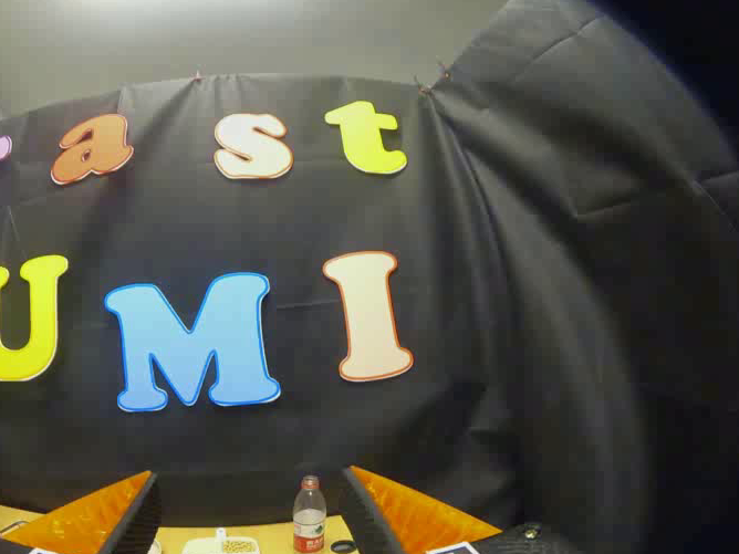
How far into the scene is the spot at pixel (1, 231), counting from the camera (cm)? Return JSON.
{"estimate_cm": 48.6}
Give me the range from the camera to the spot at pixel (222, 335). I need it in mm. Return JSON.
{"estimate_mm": 624}
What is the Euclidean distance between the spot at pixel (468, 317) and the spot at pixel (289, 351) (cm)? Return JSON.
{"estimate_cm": 42.7}
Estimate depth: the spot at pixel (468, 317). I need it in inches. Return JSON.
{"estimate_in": 32.2}
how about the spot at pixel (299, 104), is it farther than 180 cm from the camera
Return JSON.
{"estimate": false}
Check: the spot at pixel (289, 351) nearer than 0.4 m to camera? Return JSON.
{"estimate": false}
